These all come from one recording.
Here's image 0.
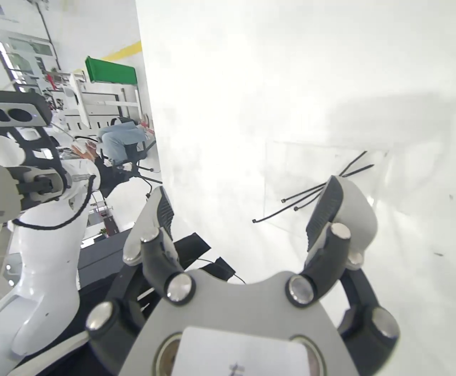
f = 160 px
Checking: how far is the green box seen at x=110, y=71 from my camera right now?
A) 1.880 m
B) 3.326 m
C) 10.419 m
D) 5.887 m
A
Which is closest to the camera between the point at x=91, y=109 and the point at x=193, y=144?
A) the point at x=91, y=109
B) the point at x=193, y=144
B
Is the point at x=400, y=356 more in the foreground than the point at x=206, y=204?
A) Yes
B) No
A
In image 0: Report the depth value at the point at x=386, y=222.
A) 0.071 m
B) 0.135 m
B
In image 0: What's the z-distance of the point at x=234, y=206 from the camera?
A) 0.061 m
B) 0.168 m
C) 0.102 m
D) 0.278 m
D
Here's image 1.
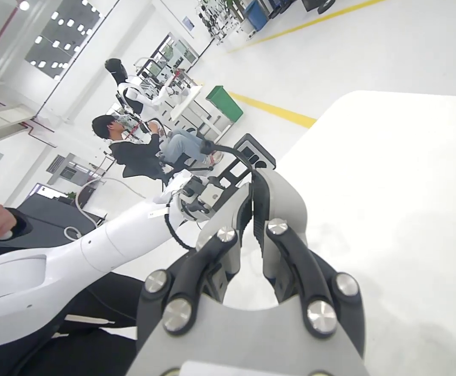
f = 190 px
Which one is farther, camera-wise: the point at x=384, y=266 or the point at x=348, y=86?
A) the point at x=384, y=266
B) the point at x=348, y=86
B
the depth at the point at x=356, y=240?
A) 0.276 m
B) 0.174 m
A
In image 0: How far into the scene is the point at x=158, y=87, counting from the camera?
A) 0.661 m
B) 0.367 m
B
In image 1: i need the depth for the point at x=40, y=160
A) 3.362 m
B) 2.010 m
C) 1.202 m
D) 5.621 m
D
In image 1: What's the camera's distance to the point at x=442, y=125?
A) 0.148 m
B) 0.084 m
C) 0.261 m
C
